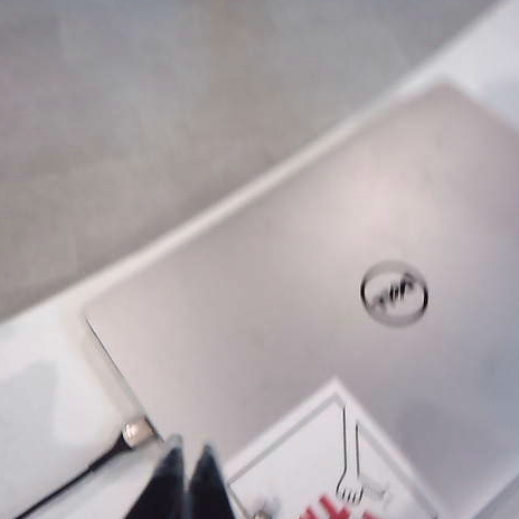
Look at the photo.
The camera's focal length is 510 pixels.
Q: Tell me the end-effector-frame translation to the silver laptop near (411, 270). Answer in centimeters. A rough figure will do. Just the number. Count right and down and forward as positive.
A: (12, 8, 21)
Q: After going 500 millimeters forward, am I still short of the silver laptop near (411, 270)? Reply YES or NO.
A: NO
